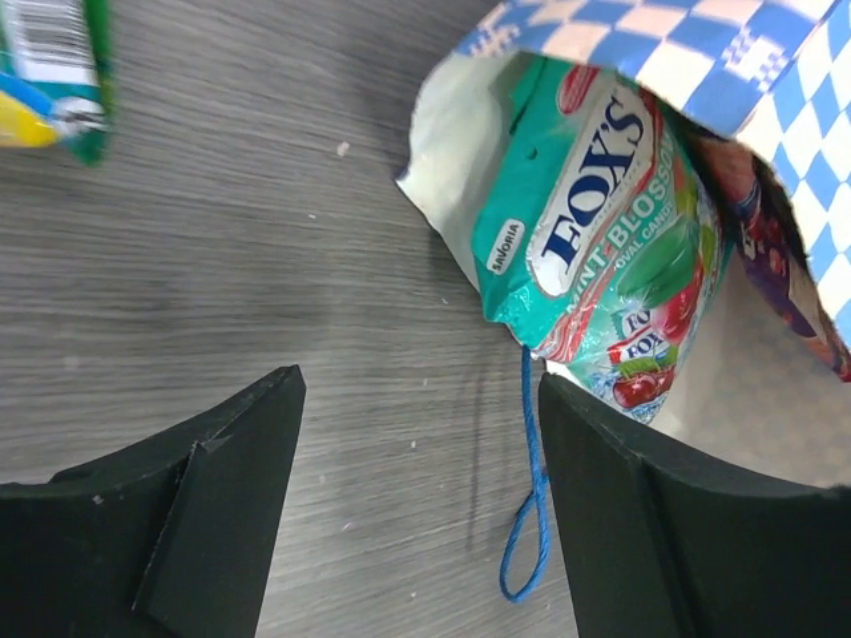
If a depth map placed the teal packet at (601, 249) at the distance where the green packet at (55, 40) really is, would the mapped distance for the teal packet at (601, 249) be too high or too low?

too low

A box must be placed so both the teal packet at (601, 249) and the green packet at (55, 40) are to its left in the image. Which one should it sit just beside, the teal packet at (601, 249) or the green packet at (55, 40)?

the teal packet

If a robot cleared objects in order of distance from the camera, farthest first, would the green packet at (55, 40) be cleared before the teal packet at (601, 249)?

no

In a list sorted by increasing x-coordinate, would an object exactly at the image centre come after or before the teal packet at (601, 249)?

before

